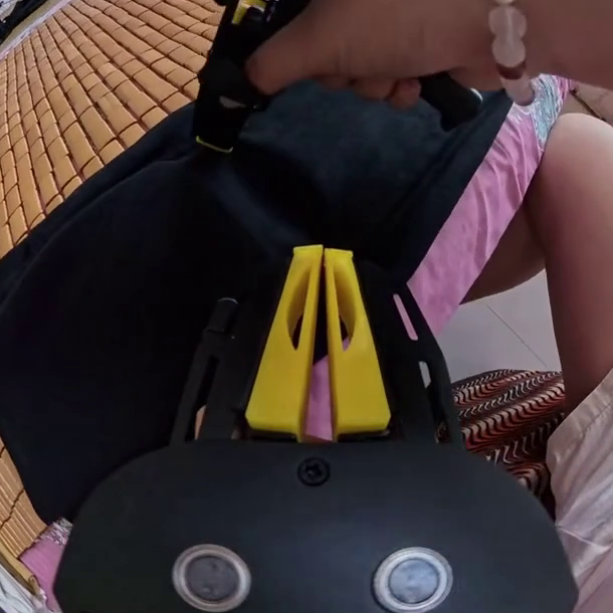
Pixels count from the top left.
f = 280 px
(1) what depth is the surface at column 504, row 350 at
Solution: Approximately 34.3 in
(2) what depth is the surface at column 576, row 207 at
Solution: Approximately 9.5 in
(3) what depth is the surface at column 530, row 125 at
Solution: Approximately 10.1 in
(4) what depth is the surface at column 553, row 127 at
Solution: Approximately 10.9 in
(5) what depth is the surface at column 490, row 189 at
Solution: Approximately 9.6 in
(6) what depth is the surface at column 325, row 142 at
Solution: Approximately 8.3 in
